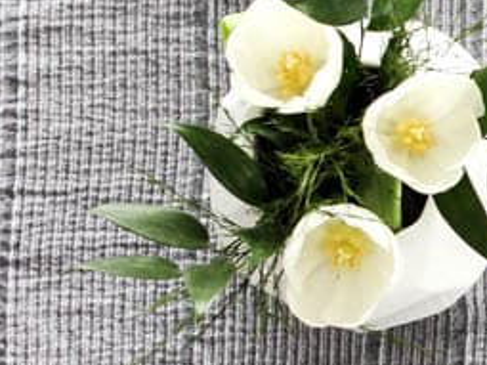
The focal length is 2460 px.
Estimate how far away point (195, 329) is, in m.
1.111
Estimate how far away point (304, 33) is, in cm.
89.7
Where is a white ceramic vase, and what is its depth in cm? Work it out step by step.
Position in the image: (430, 232)
Edge pixels: (365, 37), (438, 312)
Size in pixels = √((438 − 365)² + (312 − 37)²) = 285 px
Physical size ≈ 11.5 cm
Depth = focal length × physical size / size in pixels = 2460 × 11.5 / 285 = 99.3 cm
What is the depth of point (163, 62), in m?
1.120
